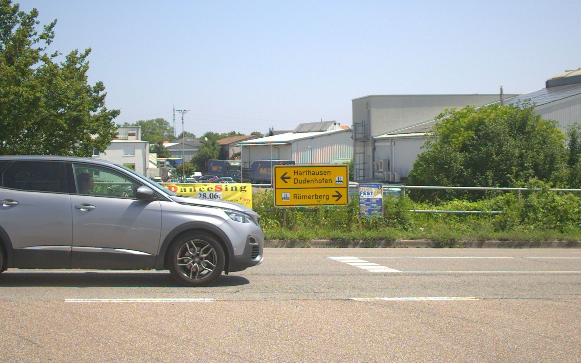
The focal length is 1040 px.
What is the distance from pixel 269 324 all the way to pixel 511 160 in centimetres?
2895

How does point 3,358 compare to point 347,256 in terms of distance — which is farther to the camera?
point 347,256

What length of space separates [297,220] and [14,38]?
1115cm

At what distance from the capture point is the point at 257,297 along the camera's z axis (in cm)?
1197

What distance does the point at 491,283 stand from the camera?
556 inches

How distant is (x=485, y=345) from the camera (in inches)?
355

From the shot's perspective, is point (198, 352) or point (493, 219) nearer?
point (198, 352)

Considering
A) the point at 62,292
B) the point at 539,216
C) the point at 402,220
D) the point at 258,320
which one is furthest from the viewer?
the point at 539,216

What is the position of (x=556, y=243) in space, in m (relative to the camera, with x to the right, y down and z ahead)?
(5.92, 1.44, 22.95)

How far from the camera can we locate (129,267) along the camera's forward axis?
500 inches

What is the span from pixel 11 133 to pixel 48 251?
14.0m

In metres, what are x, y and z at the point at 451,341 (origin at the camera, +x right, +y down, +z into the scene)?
(1.43, 1.43, 9.09)

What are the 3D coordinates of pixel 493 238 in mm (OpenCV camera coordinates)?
(4485, 1319, 22750)

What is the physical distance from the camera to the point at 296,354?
27.3 feet

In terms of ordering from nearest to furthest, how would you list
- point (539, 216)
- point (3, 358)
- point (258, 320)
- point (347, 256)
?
1. point (3, 358)
2. point (258, 320)
3. point (347, 256)
4. point (539, 216)

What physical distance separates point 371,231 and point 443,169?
1540 centimetres

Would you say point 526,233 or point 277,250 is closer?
point 277,250

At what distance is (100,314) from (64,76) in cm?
1737

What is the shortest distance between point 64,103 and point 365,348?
67.2ft

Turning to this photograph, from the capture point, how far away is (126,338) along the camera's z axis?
9.04 m

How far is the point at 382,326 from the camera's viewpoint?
986 cm

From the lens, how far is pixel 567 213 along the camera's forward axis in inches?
1021

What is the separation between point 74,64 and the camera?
98.2ft
